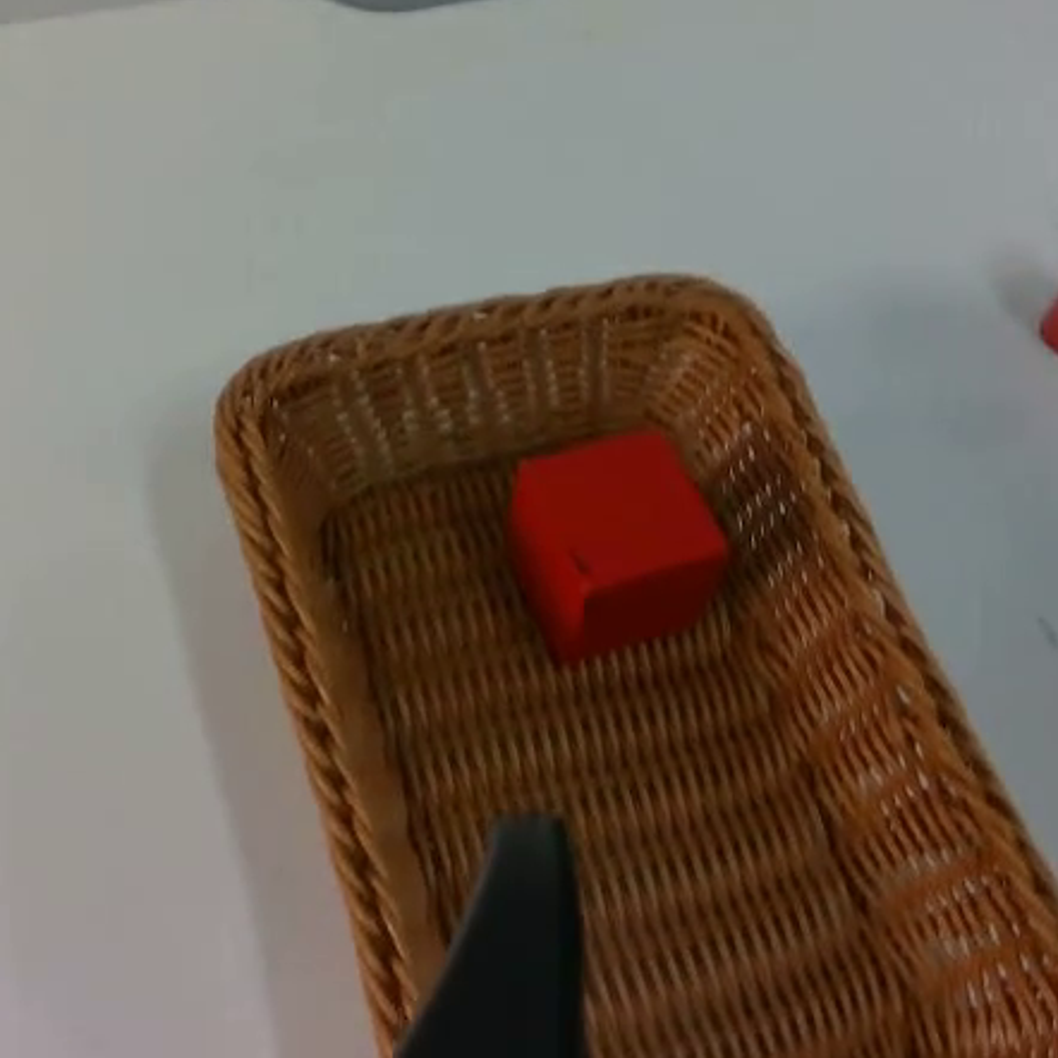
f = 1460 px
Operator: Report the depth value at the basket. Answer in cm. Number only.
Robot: 44.8
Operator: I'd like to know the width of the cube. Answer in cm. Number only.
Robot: 6.5
